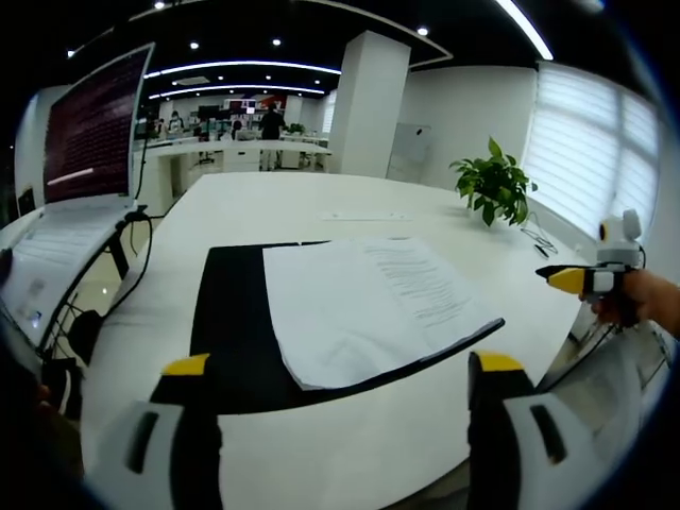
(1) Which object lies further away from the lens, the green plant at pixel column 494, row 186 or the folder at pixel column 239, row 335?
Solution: It would be the green plant.
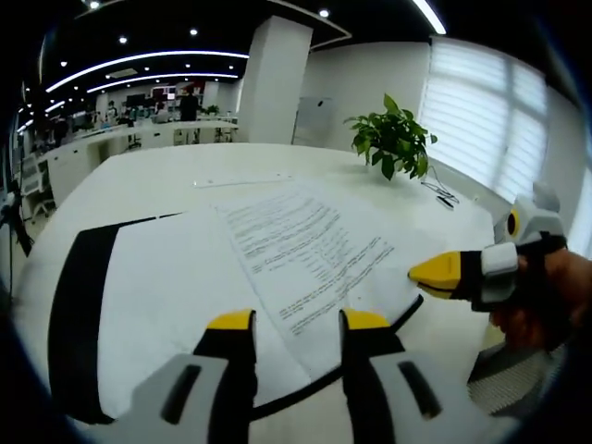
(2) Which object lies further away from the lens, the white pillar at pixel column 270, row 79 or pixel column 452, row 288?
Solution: It would be the white pillar at pixel column 270, row 79.
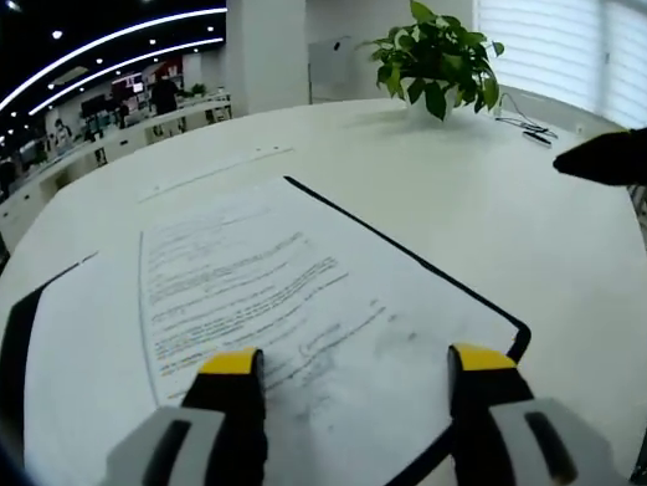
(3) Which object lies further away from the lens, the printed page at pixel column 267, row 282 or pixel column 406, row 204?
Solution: It would be pixel column 406, row 204.
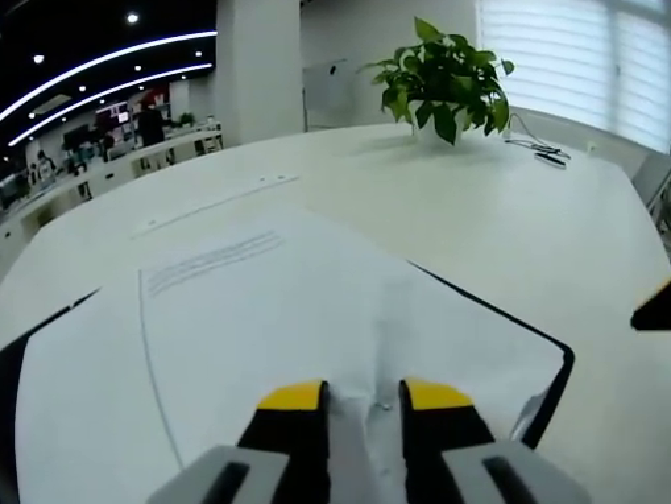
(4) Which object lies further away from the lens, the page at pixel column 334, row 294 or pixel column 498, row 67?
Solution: It would be pixel column 498, row 67.
